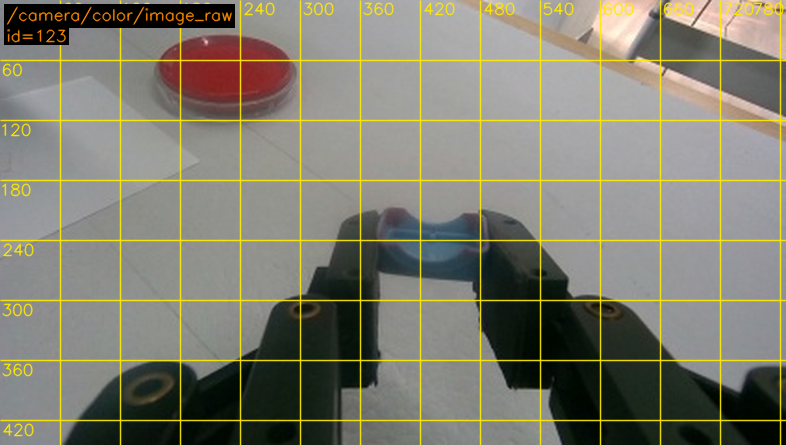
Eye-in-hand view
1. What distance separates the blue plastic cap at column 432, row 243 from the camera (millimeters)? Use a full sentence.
The camera's distance to the blue plastic cap at column 432, row 243 comes out to 81 mm.
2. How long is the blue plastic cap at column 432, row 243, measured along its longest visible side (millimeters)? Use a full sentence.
The object referred to as the blue plastic cap at column 432, row 243 is roughly 23 mm long.
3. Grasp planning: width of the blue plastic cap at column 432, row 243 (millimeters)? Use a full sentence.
To fit around the blue plastic cap at column 432, row 243, the fingers should spread 11 mm.
